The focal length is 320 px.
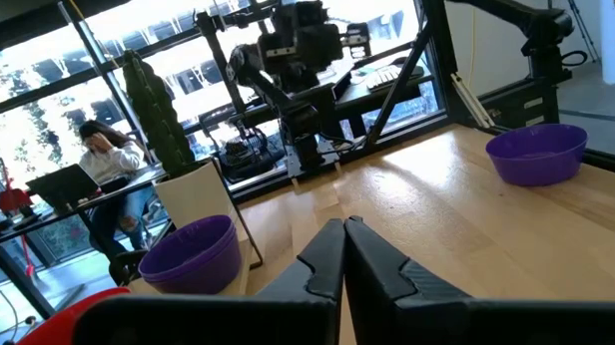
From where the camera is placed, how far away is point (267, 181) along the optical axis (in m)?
0.83

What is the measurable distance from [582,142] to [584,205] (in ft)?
0.33

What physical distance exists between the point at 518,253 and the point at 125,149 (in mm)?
2682

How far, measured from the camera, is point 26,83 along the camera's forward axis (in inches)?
113.94

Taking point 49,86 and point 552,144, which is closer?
point 552,144

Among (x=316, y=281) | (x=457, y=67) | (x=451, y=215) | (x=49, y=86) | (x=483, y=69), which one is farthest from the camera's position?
(x=49, y=86)

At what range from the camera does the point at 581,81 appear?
307.9cm

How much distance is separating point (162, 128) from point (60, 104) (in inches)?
124.79

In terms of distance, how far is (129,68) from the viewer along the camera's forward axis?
551 mm

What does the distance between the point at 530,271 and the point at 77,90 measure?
360.6 centimetres

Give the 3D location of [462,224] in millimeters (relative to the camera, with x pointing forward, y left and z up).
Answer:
(417, -203, -69)

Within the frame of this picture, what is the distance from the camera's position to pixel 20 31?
266.0 cm

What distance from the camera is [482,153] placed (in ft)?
1.92

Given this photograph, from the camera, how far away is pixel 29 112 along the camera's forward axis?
9.770ft

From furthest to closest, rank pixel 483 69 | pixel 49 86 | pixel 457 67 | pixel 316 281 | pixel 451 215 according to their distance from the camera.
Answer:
1. pixel 49 86
2. pixel 483 69
3. pixel 457 67
4. pixel 451 215
5. pixel 316 281

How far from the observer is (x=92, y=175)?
226.6 centimetres

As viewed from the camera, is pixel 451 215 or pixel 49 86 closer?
pixel 451 215

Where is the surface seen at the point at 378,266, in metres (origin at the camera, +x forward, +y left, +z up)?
(0.069, -0.015, -0.020)

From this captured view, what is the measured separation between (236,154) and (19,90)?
6.827 feet

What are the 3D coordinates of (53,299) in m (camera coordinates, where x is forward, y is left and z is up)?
(2.588, 2.031, -1.018)

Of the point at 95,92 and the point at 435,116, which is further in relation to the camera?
the point at 95,92

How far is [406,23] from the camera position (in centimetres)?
309.3

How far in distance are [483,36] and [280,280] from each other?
9.346ft
